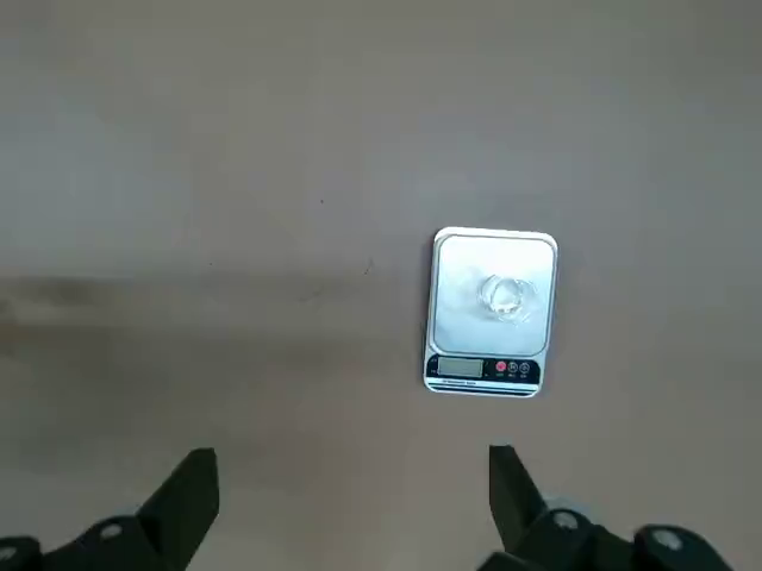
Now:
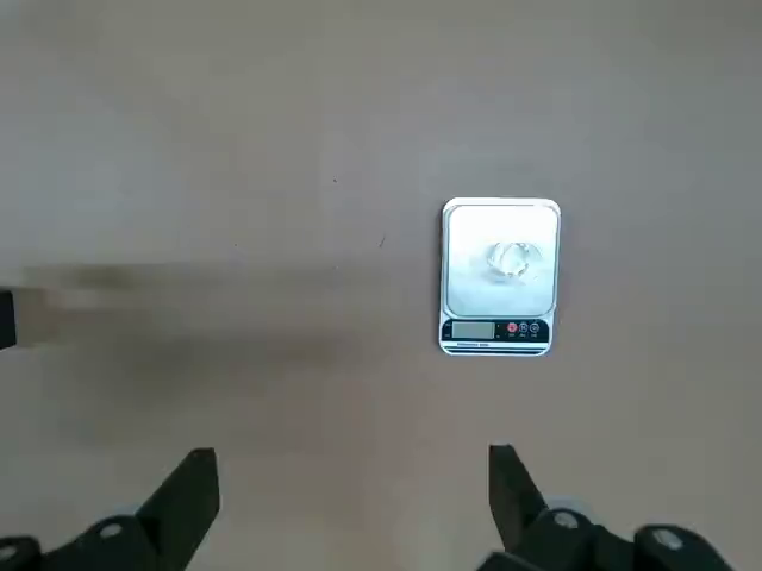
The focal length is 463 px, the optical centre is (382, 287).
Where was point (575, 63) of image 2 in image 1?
[580, 95]
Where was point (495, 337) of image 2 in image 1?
[483, 375]
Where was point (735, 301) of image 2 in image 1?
[734, 351]
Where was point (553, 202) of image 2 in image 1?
[550, 237]
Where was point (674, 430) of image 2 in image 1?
[666, 483]
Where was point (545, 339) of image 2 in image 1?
[536, 381]
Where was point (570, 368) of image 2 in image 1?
[560, 412]
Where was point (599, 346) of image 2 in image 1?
[591, 391]
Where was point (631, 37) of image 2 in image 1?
[638, 72]
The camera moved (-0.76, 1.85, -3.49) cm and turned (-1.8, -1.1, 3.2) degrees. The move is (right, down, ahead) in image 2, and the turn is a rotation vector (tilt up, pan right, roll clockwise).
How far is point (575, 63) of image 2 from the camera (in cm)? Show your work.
In image 1: (580, 95)
Lens distortion: small
Without the rotation = (580, 95) rotated by (1.8, 1.1, -3.2) degrees = (582, 65)
Parallax in x = 582 - 575 = 7 px, too small to triangulate
Depth by eye ≈ 56.7 cm
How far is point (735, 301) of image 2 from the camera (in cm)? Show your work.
In image 1: (734, 351)
Lens distortion: small
Without the rotation = (734, 351) rotated by (1.8, 1.1, -3.2) degrees = (750, 317)
Parallax in y = 317 - 301 = 16 px
Pixels from centre = 317 - 287 = 30 px
Depth = (focal length * move down - pixels from centre * move ahead) / parallax = (463 * 1.85 - 30 * (-3.49)) / 16 = (856.55 - (-104.7)) / 16 = 961.25 / 16 = 60.1 cm
